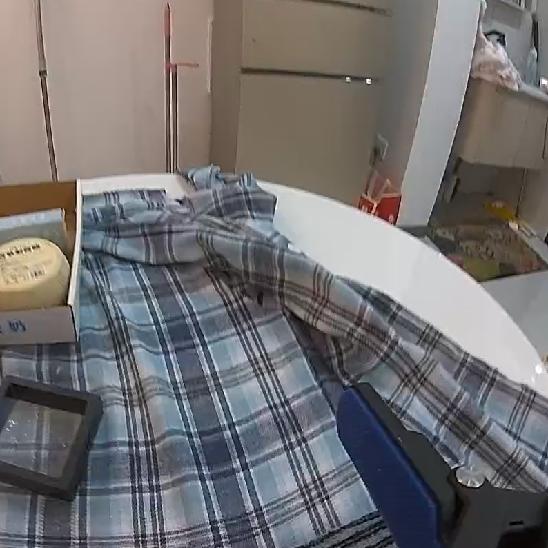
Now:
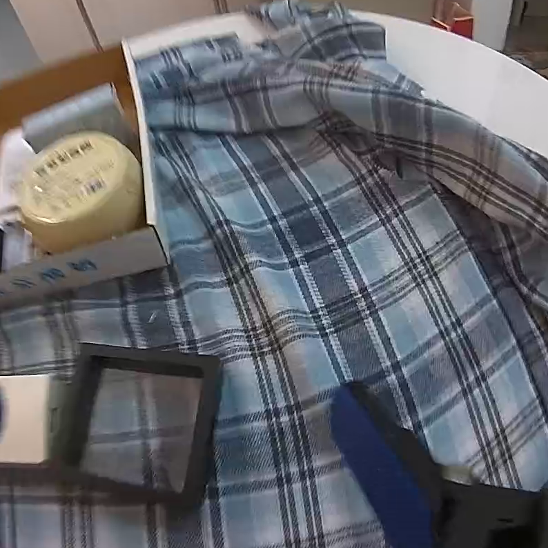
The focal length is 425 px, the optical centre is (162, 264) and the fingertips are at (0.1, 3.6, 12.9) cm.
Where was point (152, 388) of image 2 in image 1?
[49, 416]
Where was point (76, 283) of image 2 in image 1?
[7, 341]
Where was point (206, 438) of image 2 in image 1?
[82, 454]
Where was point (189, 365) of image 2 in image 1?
[79, 399]
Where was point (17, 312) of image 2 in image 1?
out of view
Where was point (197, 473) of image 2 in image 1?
[74, 476]
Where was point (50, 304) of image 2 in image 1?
out of view
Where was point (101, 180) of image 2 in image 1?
[42, 270]
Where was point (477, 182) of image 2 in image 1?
[313, 306]
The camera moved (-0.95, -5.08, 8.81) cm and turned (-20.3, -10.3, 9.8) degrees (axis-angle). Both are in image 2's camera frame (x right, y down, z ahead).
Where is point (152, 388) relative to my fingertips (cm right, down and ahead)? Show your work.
Same point in image 1: (49, 416)
Lens distortion: too large to triangulate
Estimated depth ≈ 20.0 cm
Right of the camera ≈ -0.5 cm
Down from the camera ≈ 6.0 cm
Offset = (right, down, depth) - fingertips = (-0.5, 6.0, 20.0) - (0.1, 3.6, 12.9) = (-0.6, 2.4, 7.1) cm
Between the fingers? no
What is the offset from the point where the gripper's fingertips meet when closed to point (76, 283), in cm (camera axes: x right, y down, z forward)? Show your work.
Same point in image 1: (7, 341)
Lens distortion: too large to triangulate
Estimated depth ≈ 23.3 cm
Right of the camera = (x - centre x) × depth / focal length = (76 - 162) × 23.3 / 425 = -4.7 cm
Down from the camera = (y - centre y) × depth / focal length = (283 - 264) × 23.3 / 425 = 1.0 cm
Offset = (right, down, depth) - fingertips = (-4.7, 1.0, 23.3) - (0.1, 3.6, 12.9) = (-4.8, -2.6, 10.4) cm
Between the fingers? no
